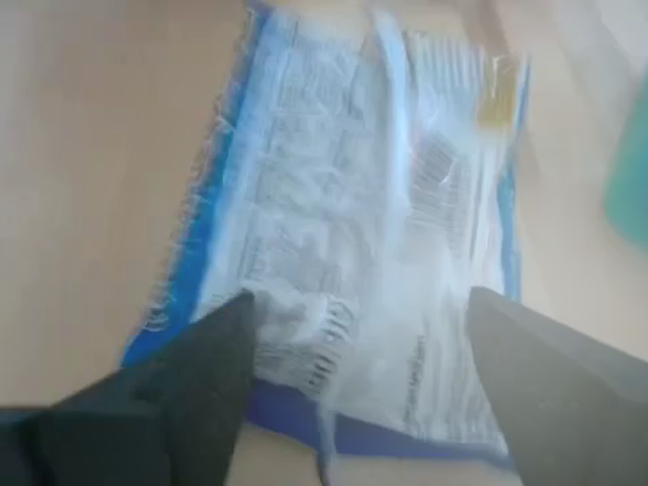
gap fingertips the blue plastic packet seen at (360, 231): 3 cm
